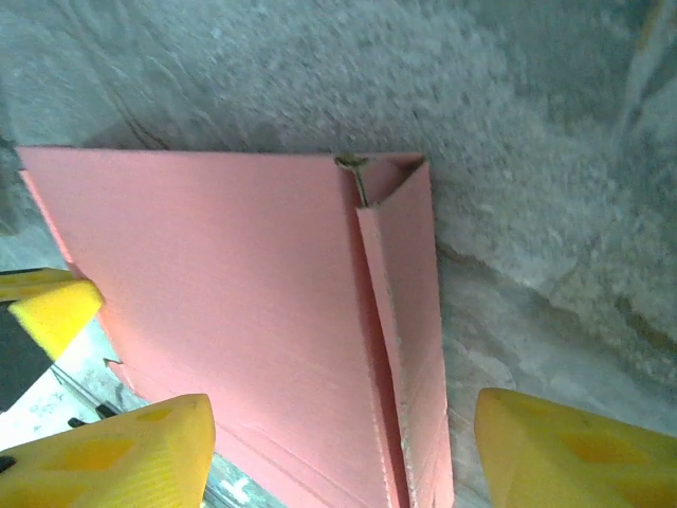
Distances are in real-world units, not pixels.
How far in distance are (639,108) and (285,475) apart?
0.176m

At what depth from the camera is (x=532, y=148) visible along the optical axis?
82 millimetres

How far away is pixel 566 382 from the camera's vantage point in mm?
102

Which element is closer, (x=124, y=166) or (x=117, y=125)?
(x=124, y=166)

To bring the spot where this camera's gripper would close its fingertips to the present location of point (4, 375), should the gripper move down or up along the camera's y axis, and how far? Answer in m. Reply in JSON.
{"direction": "down", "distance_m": 0.022}

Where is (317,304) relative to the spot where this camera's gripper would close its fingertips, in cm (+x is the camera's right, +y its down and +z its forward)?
(-0.7, -2.3, 1.1)

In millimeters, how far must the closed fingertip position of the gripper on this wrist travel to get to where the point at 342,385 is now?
22

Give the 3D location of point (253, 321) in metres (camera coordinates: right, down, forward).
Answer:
(-0.027, 0.021, 0.131)

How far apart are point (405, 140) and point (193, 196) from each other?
6.4cm

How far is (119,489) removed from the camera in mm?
57

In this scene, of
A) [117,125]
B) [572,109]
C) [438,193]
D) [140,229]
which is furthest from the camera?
[117,125]

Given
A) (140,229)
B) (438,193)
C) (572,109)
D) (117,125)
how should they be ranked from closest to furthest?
(572,109), (438,193), (140,229), (117,125)

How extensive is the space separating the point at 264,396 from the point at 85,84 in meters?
0.153

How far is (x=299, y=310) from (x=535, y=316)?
59mm

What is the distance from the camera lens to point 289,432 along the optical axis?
0.152m

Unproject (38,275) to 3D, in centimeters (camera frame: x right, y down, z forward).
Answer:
(-16.5, 1.2, 22.4)

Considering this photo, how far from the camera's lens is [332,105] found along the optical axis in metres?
0.106

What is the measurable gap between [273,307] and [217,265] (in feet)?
0.081

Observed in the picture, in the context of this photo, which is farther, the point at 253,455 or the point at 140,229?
the point at 253,455

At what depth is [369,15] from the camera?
8.9cm

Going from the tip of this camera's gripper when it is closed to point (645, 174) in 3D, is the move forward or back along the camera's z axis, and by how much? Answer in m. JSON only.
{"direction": "back", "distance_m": 0.021}

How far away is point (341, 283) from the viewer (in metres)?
0.096

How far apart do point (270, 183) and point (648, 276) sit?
0.082m

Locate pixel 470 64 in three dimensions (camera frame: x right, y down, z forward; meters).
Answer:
(0.026, -0.038, 0.082)

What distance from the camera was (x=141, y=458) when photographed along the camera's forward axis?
6.4 centimetres

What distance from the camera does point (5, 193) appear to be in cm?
34.0
